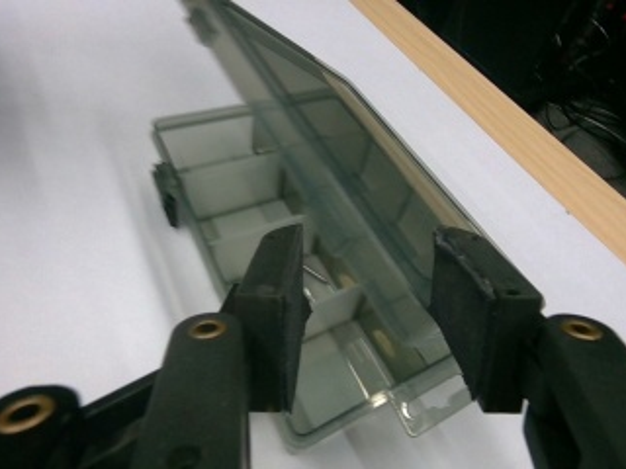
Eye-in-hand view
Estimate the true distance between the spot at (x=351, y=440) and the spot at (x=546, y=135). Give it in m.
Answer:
Approximately 0.363 meters.
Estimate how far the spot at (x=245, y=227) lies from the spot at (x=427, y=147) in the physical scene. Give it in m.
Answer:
Estimated: 0.168 meters.
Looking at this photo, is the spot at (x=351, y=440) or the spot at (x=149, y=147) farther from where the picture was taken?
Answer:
The spot at (x=149, y=147) is more distant.
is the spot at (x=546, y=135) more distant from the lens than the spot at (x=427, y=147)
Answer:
yes
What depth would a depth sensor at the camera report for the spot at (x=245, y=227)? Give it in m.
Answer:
The depth is 0.266 meters.
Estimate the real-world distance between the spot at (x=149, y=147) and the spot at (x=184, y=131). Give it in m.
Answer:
About 0.050 meters apart.
